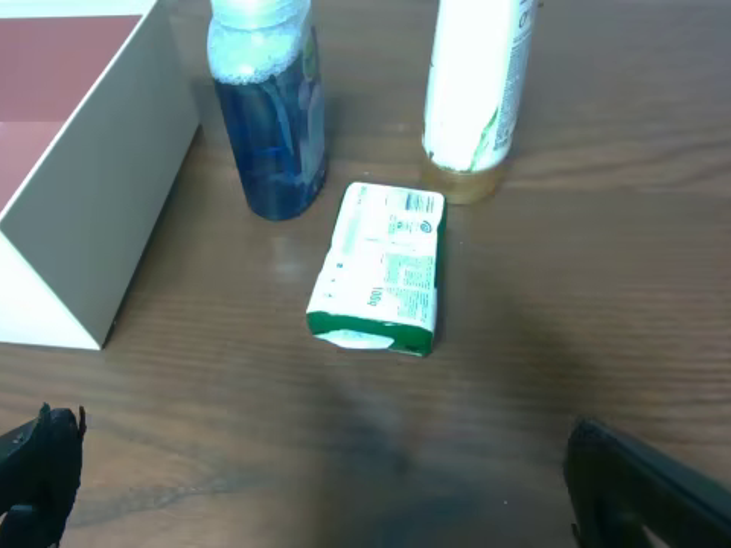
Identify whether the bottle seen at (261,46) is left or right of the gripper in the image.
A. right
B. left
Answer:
B
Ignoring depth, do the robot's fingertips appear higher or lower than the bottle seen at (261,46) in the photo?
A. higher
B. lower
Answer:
B
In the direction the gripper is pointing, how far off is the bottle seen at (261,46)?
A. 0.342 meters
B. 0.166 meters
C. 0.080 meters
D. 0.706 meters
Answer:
B
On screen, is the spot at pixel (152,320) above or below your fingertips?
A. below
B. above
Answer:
B
